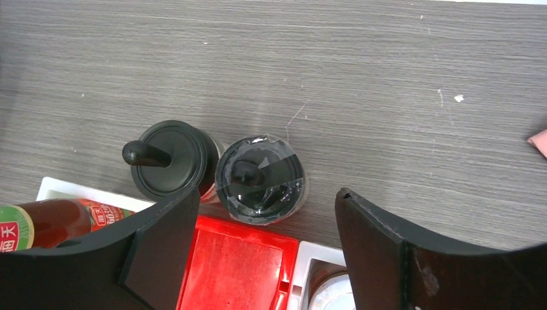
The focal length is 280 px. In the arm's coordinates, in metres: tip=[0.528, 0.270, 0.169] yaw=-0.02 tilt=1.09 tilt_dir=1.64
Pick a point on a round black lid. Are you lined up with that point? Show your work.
Round black lid: pixel (253, 180)
Where the gripper would land if it went straight down: (274, 197)
Error right in the image ~ -0.007 m
Error up in the image ~ 0.007 m
Image right, in the arm's axes = (cos(yaw), sin(yaw)) = (cos(-0.02), sin(-0.02)) = (1.000, -0.020)
Image up, in the arm's axes = (-sin(yaw), cos(yaw)) = (0.020, 1.000)
Move = error right * image right + error up * image up = -0.007 * (1.000, -0.020) + 0.007 * (0.020, 1.000) = (-0.007, 0.007) m
Target = tip + move = (0.528, 0.270) + (-0.007, 0.007) = (0.521, 0.277) m
Distance to move = sqrt((-0.007)**2 + 0.007**2) = 0.010 m
Lined up (within 0.02 m)? 0.010 < 0.02, so yes
